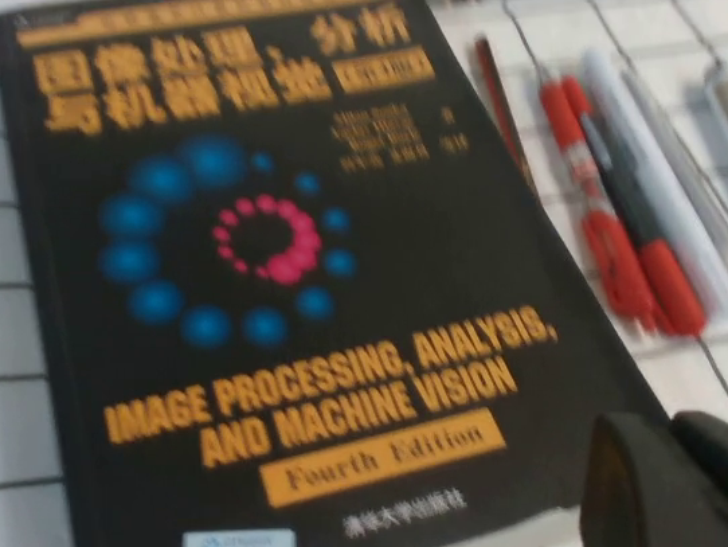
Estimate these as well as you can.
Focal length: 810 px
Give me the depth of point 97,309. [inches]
About 10.5 in from the camera.
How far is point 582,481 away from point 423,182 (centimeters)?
About 12.5 cm, straight-line.
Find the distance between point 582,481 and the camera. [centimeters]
Approximately 25.1 cm.
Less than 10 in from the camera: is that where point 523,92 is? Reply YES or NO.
NO.
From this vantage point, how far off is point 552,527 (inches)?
It's about 9.7 in away.
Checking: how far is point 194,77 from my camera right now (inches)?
I'd estimate 13.0 in.
